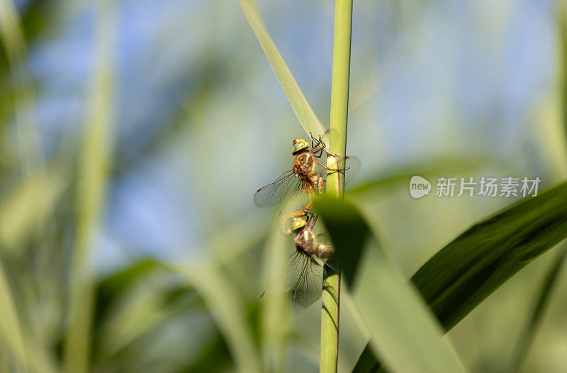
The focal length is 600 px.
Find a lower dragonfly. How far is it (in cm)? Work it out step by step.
Position in the image: (302, 259)
Edges: (300, 305), (305, 208)
Size in pixels = √((305 - 300)² + (305 - 208)²) = 97 px
Physical size ≈ 5.7 cm
Distance from the camera = focal length × physical size / size in pixels = 600 × 5.7 / 97 = 35.3 cm
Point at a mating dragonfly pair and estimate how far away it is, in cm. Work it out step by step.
Position in the image: (303, 219)
Edges: (298, 303), (312, 135)
Size in pixels = √((312 - 298)² + (303 - 135)²) = 169 px
Physical size ≈ 9.9 cm
Distance from the camera = focal length × physical size / size in pixels = 600 × 9.9 / 169 = 35.1 cm
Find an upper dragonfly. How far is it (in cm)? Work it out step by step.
Position in the image: (302, 174)
Edges: (254, 202), (354, 157)
Size in pixels = √((354 - 254)² + (202 - 157)²) = 110 px
Physical size ≈ 6.6 cm
Distance from the camera = focal length × physical size / size in pixels = 600 × 6.6 / 110 = 36.0 cm
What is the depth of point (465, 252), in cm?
23.7
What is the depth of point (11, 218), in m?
0.525
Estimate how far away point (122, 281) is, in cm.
45.4
